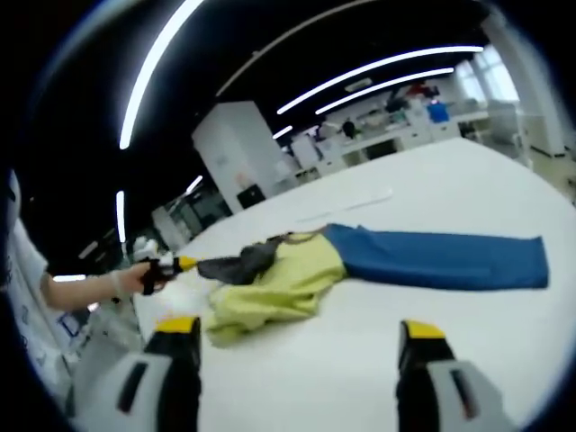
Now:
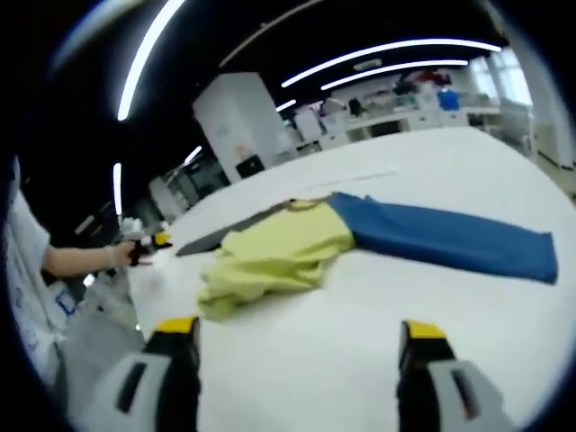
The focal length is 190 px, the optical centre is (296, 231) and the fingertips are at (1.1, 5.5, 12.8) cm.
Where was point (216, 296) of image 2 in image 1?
[221, 324]
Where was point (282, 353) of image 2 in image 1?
[282, 375]
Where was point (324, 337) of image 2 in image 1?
[320, 360]
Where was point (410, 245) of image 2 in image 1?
[400, 271]
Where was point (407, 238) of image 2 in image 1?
[395, 265]
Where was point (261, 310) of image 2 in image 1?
[263, 337]
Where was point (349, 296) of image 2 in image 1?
[342, 323]
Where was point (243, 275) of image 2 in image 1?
[246, 304]
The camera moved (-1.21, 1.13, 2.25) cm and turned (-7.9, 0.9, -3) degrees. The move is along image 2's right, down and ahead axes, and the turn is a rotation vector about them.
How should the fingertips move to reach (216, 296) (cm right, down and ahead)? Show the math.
Same point in image 1: (221, 324)
Lens distortion: too large to triangulate
Estimated depth ≈ 23.1 cm
Right of the camera ≈ -10.9 cm
Down from the camera ≈ 8.8 cm
Offset = (right, down, depth) − fingertips = (-10.9, 8.8, 23.1) − (1.1, 5.5, 12.8) = (-12.0, 3.3, 10.3) cm
Is that point where the fingertips would close? no
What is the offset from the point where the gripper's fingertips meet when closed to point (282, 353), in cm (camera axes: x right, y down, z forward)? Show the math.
Same point in image 1: (282, 375)
Lens distortion: too large to triangulate
Estimated depth ≈ 16.3 cm
Right of the camera ≈ -1.5 cm
Down from the camera ≈ 12.3 cm
Offset = (right, down, depth) − fingertips = (-1.5, 12.3, 16.3) − (1.1, 5.5, 12.8) = (-2.6, 6.8, 3.5) cm
Is that point where the fingertips would close? no
